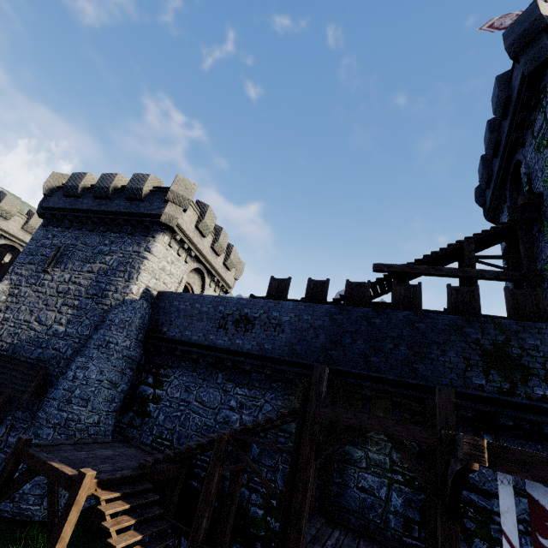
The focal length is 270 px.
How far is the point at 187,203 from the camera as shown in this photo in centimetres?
1634

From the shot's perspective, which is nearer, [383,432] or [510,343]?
[383,432]

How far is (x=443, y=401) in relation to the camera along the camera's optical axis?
6367 mm

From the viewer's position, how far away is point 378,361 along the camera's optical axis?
10.1 meters

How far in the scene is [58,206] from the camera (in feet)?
59.1

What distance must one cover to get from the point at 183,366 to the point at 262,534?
7.32 m

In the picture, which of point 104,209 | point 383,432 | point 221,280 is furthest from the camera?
point 221,280

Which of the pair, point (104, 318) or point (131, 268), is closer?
point (104, 318)

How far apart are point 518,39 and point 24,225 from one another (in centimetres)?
3699

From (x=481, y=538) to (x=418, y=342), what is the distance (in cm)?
536

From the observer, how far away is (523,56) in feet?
37.2

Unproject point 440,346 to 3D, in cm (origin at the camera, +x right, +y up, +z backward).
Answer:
(582, -253, -957)

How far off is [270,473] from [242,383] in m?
3.41

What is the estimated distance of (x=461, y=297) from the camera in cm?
1094

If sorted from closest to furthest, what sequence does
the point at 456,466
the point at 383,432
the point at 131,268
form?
the point at 456,466 → the point at 383,432 → the point at 131,268

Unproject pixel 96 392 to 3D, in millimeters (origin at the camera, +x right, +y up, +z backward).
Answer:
(-7812, -5214, -12047)

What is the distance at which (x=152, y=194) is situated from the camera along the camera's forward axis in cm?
1677

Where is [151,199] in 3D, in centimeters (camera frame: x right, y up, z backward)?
(-740, 454, -1661)

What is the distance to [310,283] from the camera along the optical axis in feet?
44.9

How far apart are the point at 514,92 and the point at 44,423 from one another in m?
25.3

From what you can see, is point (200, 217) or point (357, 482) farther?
point (200, 217)

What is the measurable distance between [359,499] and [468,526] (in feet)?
9.75

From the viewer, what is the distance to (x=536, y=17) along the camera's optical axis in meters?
11.0
